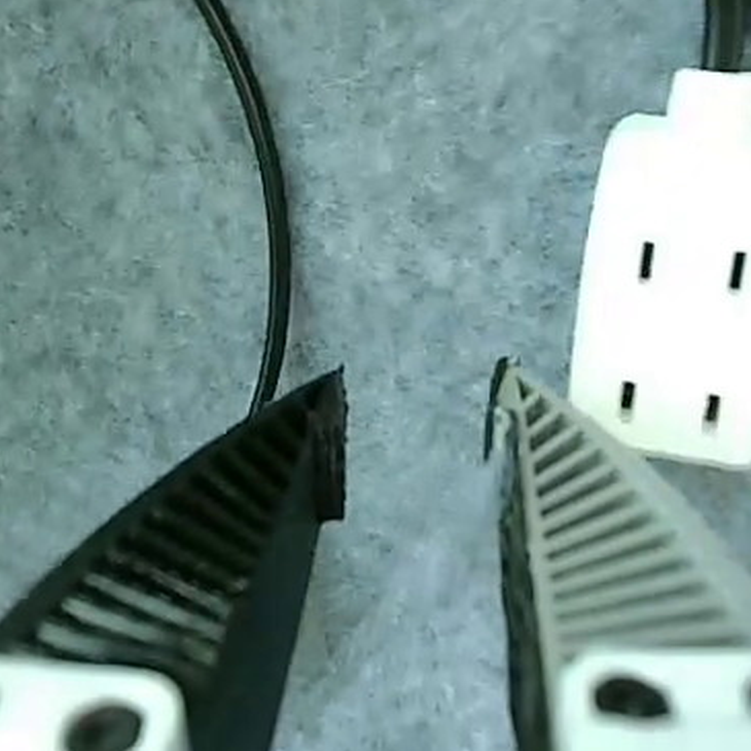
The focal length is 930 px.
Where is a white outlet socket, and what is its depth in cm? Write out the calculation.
Pixel: (694, 287)
Opposite edges: (661, 455), (729, 72)
Size in the image = √((729 - 661)² + (455 - 72)²) = 389 px
Actual size ≈ 5.4 cm
Depth = focal length × actual size / size in the image = 930 × 5.4 / 389 = 12.9 cm
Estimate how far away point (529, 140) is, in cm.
14.9
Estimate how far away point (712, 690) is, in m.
0.074
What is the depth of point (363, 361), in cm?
17.1
